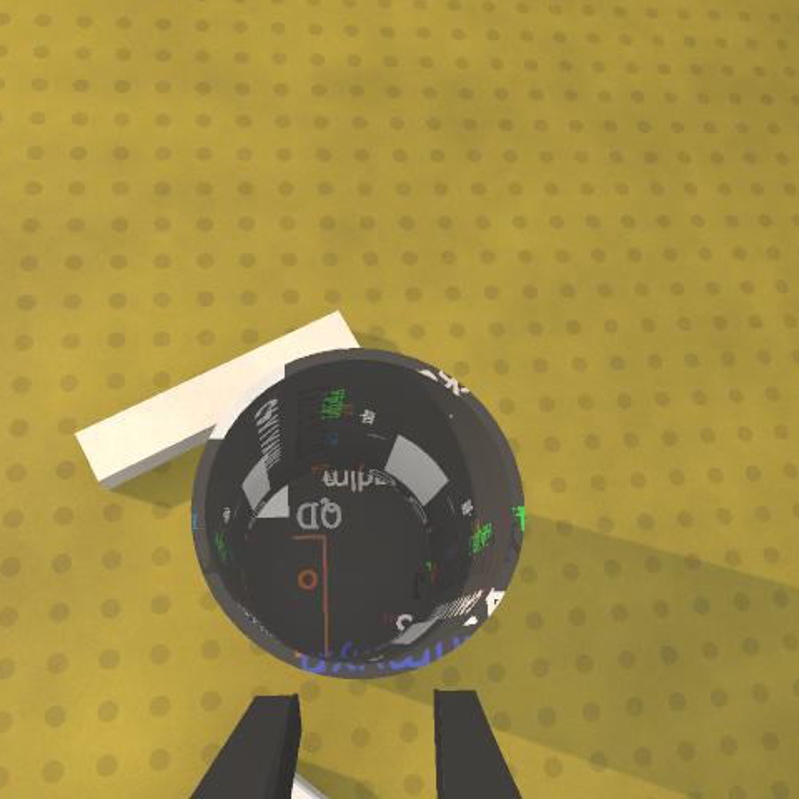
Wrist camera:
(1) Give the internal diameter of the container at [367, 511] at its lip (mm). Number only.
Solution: 59
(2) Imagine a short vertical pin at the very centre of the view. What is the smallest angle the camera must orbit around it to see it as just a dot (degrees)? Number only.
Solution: 20
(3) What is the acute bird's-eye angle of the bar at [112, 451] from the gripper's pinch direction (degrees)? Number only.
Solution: 29
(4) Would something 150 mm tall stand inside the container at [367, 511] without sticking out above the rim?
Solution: Nope.
